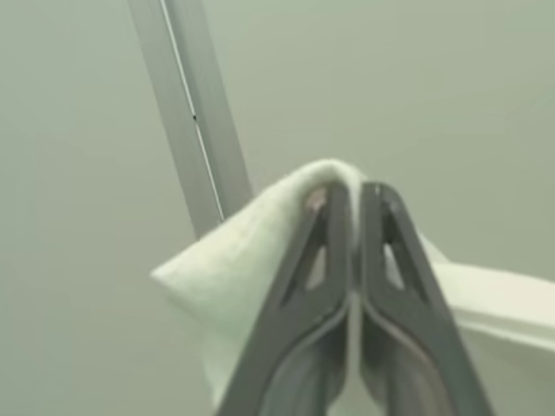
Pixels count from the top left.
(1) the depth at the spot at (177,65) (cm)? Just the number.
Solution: 70.6
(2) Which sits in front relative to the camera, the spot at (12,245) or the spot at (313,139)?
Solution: spot at (12,245)
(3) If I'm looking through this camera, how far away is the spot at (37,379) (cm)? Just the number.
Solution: 67.1
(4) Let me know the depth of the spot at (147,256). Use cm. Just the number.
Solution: 70.1
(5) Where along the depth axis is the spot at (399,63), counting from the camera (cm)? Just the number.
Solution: 79.8
